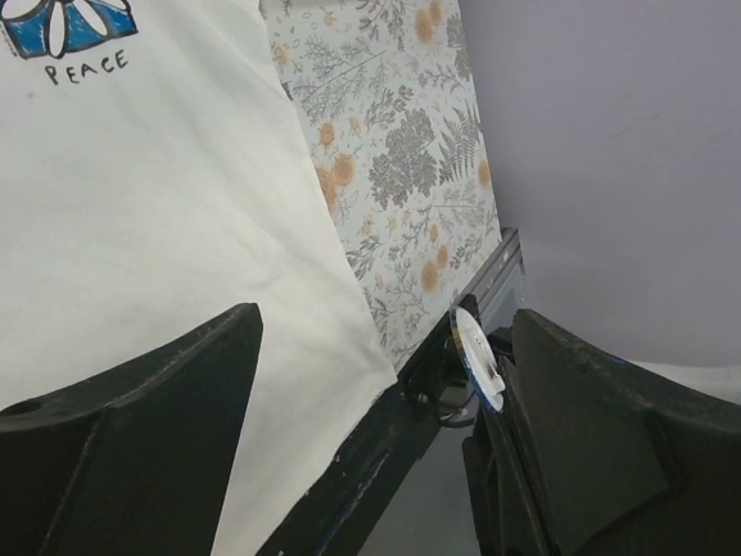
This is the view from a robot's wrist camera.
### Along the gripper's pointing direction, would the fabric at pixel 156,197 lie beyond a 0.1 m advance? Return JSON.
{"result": true}

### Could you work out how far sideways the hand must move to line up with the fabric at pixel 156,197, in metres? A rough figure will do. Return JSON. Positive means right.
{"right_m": -0.15}

